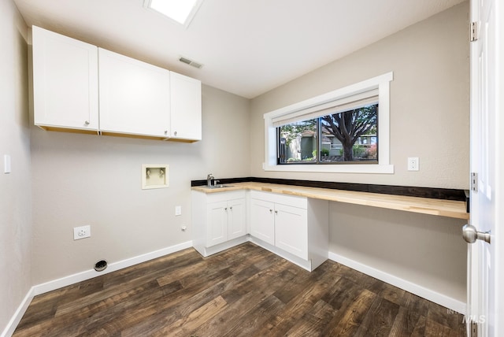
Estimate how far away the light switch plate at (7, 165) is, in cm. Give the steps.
Endpoints: (6, 154), (7, 173)
Real size ≈ 13.3 cm
Size in pixels = √((7 − 6)² + (173 − 154)²) = 19 px
Focal length ≈ 190 px
Distance from the camera = focal length × real size ÷ size in pixels = 190 × 13.3 ÷ 19 = 133.0 cm
